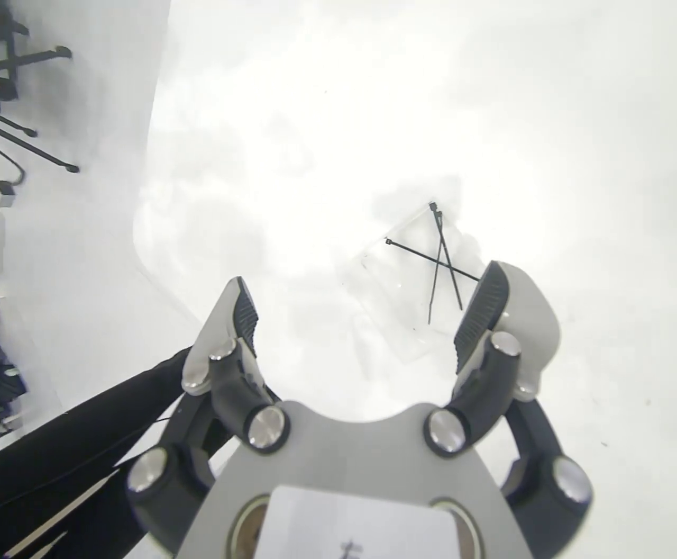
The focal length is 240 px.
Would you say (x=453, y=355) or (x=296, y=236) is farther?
(x=296, y=236)

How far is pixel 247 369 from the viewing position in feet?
0.272

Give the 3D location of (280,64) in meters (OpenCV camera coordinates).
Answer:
(-0.070, -0.176, 0.211)

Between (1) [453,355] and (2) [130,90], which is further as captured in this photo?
(2) [130,90]

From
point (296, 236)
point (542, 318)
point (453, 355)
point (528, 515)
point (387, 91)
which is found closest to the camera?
point (528, 515)

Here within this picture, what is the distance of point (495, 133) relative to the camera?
0.533 feet

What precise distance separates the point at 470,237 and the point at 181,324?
5.929 ft

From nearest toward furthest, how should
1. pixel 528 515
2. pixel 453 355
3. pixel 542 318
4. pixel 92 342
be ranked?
pixel 528 515
pixel 542 318
pixel 453 355
pixel 92 342

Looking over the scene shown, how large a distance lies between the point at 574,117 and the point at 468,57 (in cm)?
7.8

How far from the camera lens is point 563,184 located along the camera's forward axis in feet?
0.508

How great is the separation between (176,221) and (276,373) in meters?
0.231

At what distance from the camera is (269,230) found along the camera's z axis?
0.252m

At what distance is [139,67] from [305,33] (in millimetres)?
1567

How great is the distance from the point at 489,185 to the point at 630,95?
0.270 feet

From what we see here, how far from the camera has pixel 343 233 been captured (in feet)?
0.726

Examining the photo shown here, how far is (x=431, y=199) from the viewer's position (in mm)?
186

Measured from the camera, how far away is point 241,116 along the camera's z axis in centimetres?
23.6

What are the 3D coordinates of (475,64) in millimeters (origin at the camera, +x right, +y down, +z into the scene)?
(79, -133, 160)

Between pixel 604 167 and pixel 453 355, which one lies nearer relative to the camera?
pixel 604 167

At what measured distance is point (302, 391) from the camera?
0.283 m

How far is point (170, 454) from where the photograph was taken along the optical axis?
0.201ft

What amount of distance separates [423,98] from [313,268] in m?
0.172

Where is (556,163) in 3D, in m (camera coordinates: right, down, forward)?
(0.129, -0.064, 0.154)
